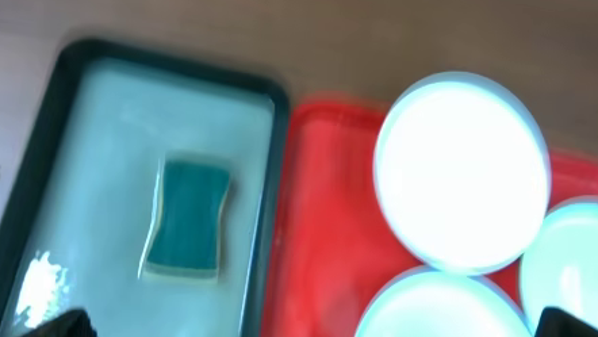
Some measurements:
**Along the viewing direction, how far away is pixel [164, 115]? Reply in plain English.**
The camera is separated from pixel [164, 115] by 390 millimeters.

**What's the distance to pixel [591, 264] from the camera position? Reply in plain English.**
The camera depth at pixel [591, 264] is 436 millimeters.

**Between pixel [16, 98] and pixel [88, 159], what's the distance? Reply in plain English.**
distance from pixel [16, 98] to pixel [88, 159] is roughly 79 millimeters

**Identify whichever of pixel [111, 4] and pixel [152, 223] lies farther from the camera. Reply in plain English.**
Comparing pixel [152, 223] and pixel [111, 4], the more distant object is pixel [111, 4].

